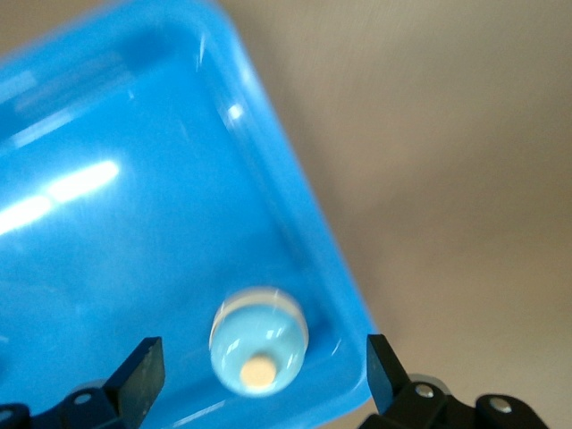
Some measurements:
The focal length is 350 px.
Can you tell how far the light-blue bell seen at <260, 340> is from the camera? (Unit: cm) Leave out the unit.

19.5

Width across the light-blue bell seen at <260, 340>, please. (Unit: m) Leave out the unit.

0.060

